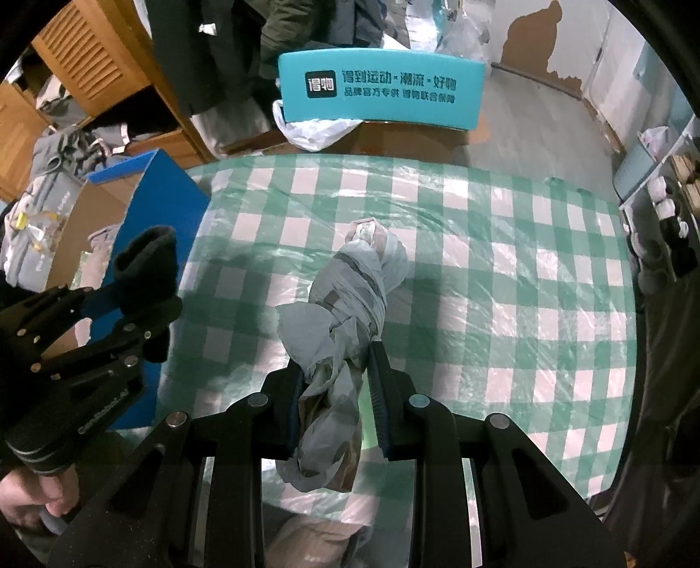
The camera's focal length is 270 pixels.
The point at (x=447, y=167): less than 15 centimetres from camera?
no
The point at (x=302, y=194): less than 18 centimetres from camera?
no
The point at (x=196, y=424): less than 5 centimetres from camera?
no
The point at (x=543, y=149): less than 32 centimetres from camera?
no
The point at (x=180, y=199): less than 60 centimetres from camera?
yes
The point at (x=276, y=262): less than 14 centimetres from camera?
no
